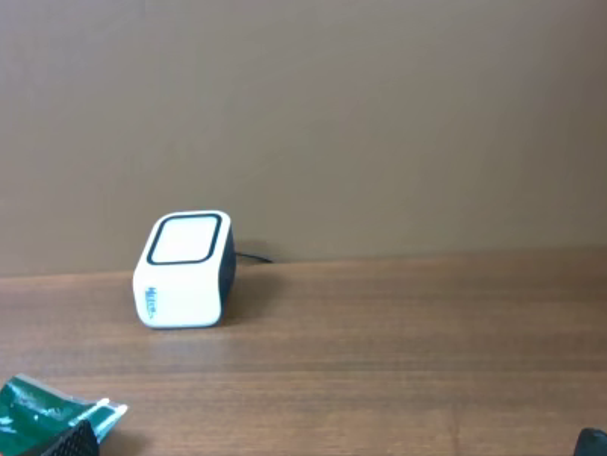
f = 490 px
How far should the hand move laterally to line up with the green packet (centimetres)? Number only. Positive means right.
=> -23.4
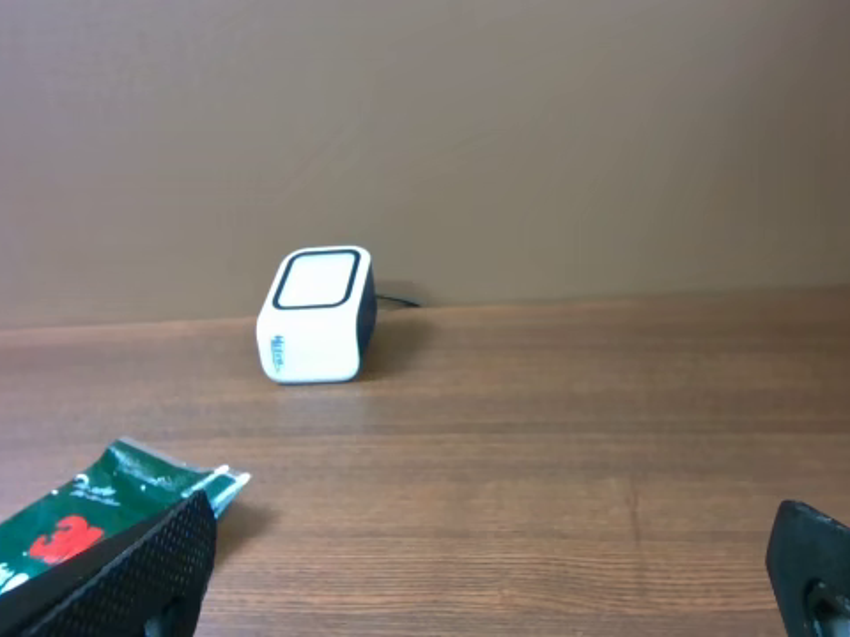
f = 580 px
How far should the hand move laterally to line up with the green packet (centimetres)? Number only. Positive means right.
=> -23.6
